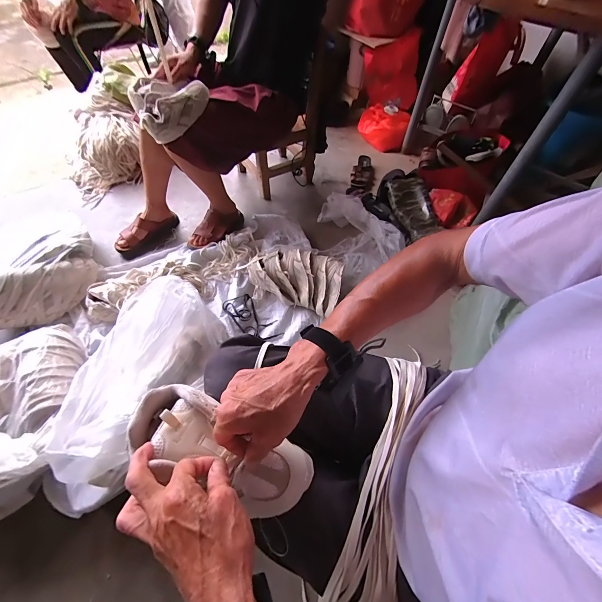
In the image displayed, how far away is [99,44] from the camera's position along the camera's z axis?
1587mm

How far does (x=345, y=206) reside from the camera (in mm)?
1310

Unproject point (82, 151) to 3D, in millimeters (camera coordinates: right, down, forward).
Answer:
(-986, -677, 1381)

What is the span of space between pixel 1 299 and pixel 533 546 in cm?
123.6

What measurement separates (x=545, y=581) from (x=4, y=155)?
2.512m

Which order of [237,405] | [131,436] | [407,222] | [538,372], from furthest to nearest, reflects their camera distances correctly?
[407,222], [131,436], [237,405], [538,372]

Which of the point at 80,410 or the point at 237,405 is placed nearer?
the point at 237,405

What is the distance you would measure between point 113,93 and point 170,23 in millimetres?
936

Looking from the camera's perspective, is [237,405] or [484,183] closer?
[237,405]

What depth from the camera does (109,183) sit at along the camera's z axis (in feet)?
4.727

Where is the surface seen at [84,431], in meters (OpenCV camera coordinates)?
(-0.459, 0.278, 0.649)

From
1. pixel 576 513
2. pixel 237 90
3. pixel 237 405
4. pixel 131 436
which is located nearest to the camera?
pixel 576 513

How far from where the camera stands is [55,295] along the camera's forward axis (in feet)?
3.229

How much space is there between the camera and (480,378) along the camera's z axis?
0.987ft

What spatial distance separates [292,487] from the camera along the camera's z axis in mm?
366

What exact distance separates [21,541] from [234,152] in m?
1.206

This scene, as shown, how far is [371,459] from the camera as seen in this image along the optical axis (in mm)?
406

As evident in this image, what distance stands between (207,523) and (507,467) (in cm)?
23.3

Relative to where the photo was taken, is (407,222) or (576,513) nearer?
(576,513)

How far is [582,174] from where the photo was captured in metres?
1.383

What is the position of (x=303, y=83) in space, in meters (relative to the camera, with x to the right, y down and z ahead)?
(0.009, -0.875, 1.229)

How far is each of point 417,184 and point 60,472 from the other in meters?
1.531

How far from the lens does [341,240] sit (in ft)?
4.308
